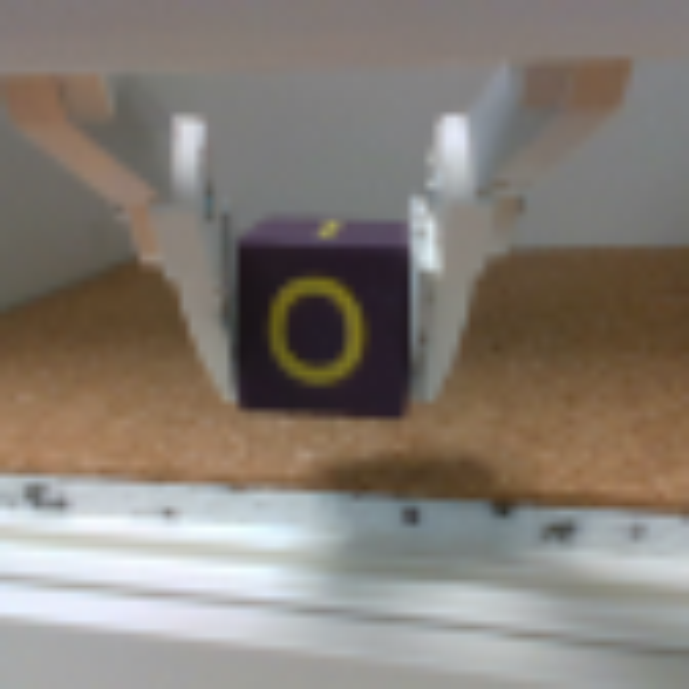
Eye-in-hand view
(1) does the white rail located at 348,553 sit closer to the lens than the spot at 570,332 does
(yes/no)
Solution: Yes.
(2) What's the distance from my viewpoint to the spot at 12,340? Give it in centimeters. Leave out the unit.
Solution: 33.6
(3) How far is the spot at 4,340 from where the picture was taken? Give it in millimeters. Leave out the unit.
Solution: 337
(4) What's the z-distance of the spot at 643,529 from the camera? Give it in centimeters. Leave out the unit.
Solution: 17.9
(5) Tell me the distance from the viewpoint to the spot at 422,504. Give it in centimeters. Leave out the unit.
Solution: 19.0
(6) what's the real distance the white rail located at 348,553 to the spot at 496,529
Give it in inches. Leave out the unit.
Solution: 1.3
